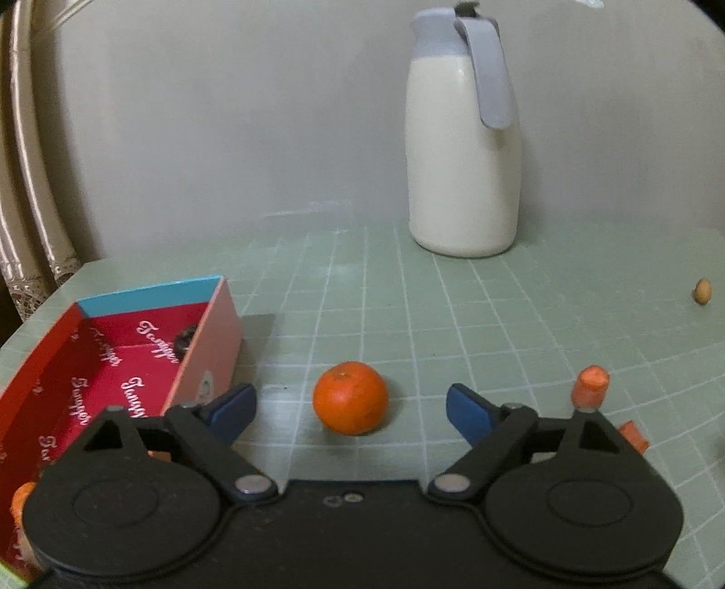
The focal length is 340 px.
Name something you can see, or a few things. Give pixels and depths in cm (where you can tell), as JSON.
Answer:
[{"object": "orange fruit", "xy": [21, 500]}, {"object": "dark fruit", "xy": [184, 339]}, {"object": "orange tangerine", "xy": [350, 397], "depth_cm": 16.5}, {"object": "tall cream jug", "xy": [461, 136], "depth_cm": 27.3}, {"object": "red box", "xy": [113, 362], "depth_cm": 24.3}]

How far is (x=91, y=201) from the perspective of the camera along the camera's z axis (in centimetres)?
48.0

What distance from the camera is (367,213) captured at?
47.7 centimetres

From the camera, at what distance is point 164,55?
1.143 ft

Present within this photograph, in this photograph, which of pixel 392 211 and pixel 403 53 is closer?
pixel 403 53

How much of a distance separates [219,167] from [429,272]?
351 mm

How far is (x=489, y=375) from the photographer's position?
207 mm

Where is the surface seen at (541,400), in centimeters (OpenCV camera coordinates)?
(11.6, 6.0, 18.3)

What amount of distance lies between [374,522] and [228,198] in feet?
1.681

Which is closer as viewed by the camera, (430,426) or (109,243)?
(430,426)

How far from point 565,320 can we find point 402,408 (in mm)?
162

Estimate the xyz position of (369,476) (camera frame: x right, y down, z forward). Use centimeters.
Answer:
(0.7, 8.8, 15.8)

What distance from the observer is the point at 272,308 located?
302 mm

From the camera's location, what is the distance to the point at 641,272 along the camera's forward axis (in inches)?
11.39

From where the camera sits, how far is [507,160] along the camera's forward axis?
0.941 feet

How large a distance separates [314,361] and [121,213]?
51.7 centimetres

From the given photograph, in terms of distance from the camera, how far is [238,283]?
35.2 cm

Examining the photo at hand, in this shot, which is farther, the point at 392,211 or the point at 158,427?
the point at 392,211
